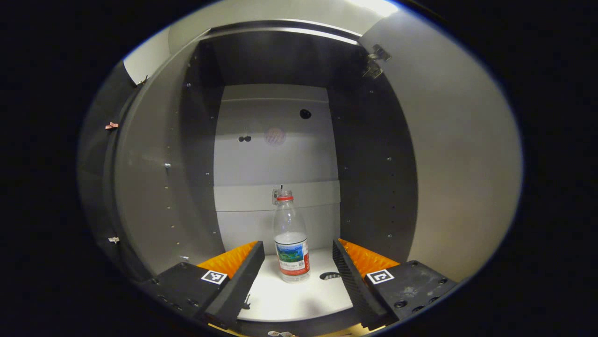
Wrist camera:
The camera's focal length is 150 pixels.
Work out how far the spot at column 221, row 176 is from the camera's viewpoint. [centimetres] 36.3 cm
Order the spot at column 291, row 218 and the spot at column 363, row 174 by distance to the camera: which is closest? the spot at column 291, row 218
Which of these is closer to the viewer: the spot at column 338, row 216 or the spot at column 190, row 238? the spot at column 190, row 238
